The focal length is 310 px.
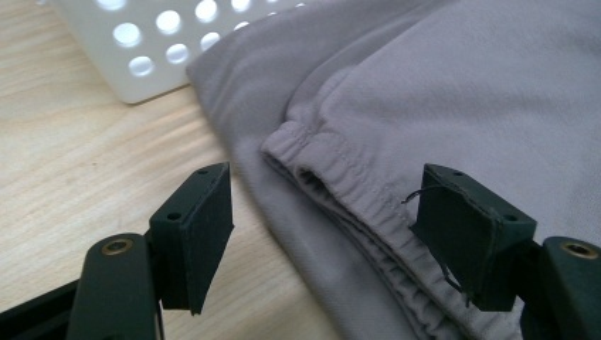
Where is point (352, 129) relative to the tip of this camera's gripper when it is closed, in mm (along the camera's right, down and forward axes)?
(8, -21, -7)

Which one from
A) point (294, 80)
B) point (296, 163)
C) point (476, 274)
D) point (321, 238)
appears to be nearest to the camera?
point (476, 274)

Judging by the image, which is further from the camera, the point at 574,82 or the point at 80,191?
the point at 574,82

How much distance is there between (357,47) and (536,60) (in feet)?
0.29

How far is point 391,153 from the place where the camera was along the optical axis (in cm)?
11.4

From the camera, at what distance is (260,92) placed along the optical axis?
0.431ft

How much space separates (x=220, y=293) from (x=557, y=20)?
20.8cm

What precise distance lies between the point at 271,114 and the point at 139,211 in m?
0.07

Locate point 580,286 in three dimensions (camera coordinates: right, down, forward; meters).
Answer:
(0.048, 0.020, 0.053)

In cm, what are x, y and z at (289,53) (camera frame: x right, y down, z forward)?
(-0.5, -5.3, 13.9)

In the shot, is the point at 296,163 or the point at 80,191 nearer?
the point at 296,163

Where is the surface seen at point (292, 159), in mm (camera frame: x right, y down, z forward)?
(-3, -4, 109)

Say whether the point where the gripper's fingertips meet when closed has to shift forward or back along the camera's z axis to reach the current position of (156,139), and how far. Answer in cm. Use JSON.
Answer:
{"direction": "forward", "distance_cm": 2.0}

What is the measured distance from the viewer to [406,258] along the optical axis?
0.09 meters

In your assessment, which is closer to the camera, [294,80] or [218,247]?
[218,247]

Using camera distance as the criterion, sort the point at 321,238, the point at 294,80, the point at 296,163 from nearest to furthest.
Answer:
the point at 296,163, the point at 321,238, the point at 294,80

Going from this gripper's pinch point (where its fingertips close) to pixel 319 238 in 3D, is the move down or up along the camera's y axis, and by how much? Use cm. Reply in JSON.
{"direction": "down", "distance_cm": 1.8}

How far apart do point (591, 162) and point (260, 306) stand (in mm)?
159

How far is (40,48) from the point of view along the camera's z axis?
0.480ft

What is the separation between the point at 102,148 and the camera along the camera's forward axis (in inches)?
5.07

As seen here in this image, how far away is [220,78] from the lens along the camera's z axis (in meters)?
0.13

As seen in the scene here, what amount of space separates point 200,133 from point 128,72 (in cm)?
3.7

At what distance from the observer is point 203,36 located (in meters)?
0.13

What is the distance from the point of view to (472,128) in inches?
5.18

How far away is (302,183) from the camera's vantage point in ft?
0.32

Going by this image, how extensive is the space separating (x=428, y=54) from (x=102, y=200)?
0.484 feet

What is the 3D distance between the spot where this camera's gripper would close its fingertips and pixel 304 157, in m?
0.02
